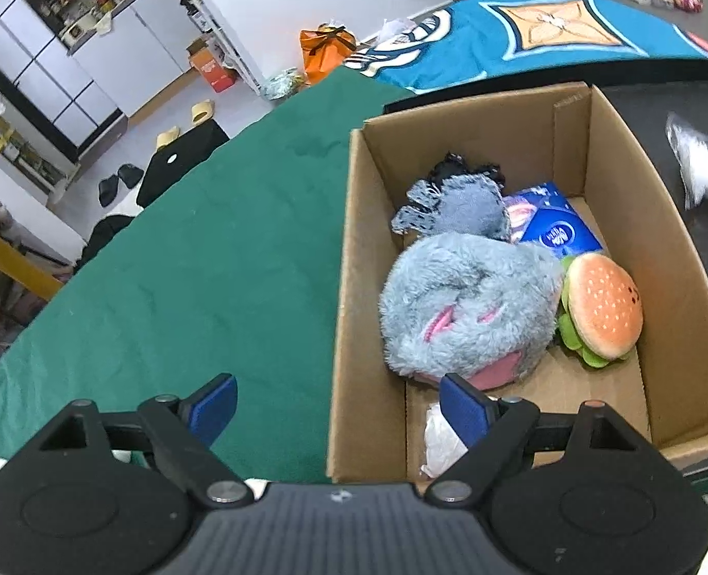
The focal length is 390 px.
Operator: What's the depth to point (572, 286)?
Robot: The camera is 6.6 in from point (572, 286).
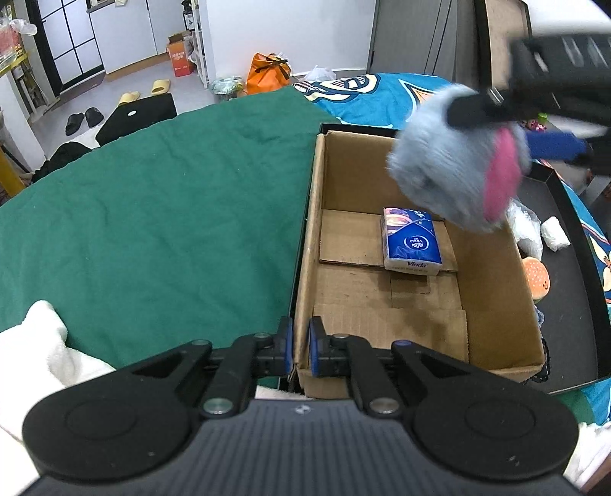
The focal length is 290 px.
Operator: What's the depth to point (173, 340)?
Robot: The camera is 8.9 in from point (173, 340).
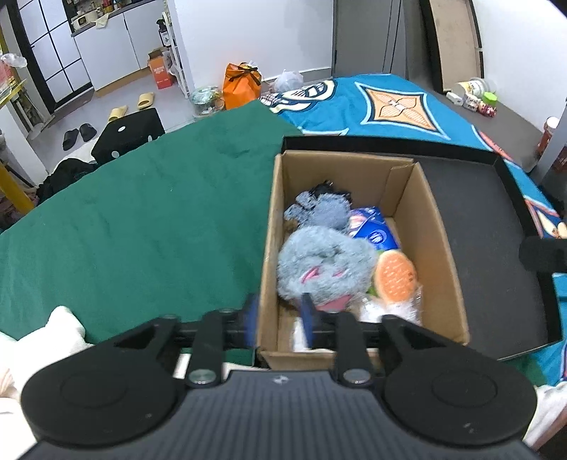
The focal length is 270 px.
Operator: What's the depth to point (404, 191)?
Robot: The camera is 10.7 in from point (404, 191).
